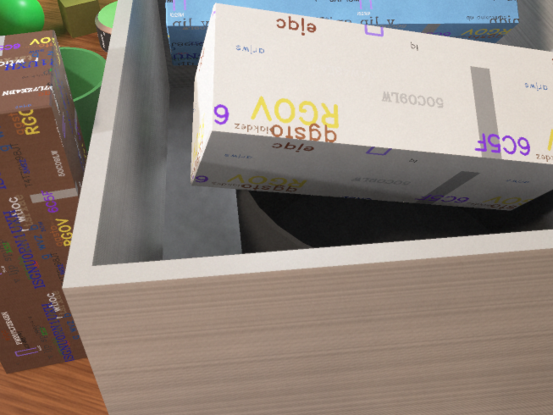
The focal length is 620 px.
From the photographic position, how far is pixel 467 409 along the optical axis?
31.4cm

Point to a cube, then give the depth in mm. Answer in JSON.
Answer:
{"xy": [79, 11], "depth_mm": 684}

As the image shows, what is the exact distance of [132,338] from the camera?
0.802 feet

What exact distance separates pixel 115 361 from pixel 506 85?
22.8cm

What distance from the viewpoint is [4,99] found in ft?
0.895

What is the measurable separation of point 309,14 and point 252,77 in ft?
0.345

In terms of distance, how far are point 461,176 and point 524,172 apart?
1.20 inches

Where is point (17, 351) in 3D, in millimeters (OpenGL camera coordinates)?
(-156, -87, -375)

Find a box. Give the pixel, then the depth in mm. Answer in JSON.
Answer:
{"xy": [8, 189], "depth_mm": 294}

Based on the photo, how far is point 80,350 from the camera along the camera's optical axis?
0.389 meters

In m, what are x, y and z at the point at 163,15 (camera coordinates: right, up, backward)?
(-0.104, 0.176, -0.563)

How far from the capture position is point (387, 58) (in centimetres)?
29.8

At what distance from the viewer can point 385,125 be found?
28.6cm

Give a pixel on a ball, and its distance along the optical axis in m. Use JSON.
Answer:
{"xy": [16, 13], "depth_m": 0.651}

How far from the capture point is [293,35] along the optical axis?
28.9 centimetres

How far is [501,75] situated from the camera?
1.026 ft
